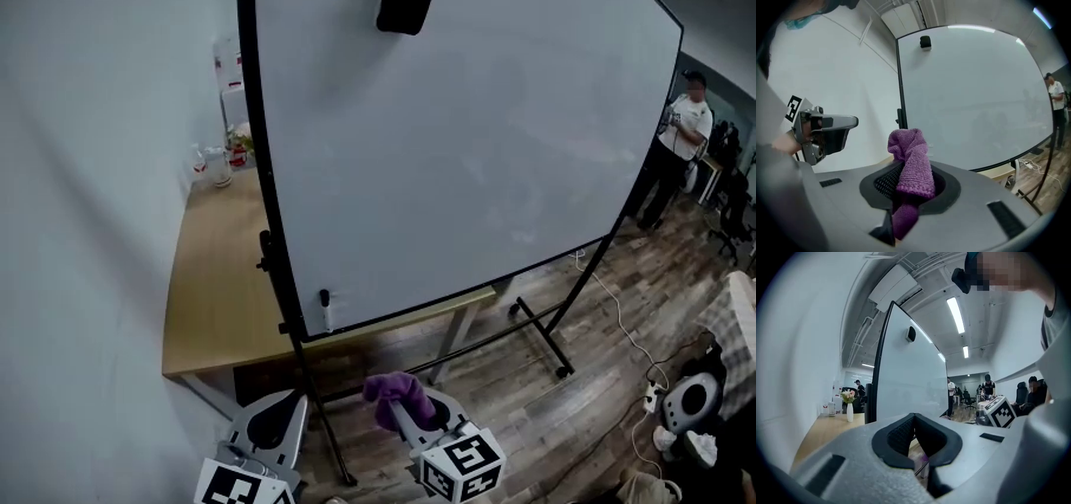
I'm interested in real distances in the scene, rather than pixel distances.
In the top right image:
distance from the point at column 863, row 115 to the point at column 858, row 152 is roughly 322 millimetres
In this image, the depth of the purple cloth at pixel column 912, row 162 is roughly 66 millimetres.
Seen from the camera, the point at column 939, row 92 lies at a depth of 294 millimetres.
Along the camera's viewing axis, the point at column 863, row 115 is 588 millimetres out.
